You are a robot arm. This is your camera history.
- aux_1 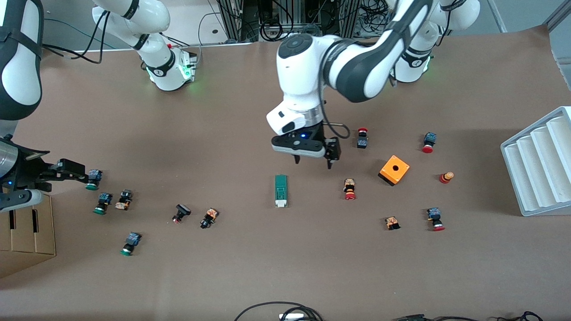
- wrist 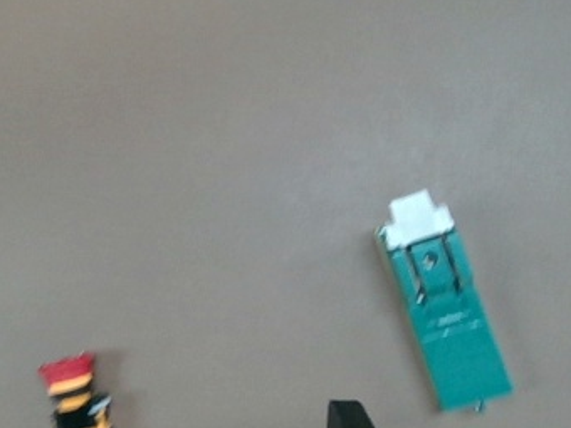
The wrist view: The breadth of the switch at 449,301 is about 4.5 cm.
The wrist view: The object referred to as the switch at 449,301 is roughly 13.4 cm long.
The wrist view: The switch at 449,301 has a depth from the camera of 39.3 cm.
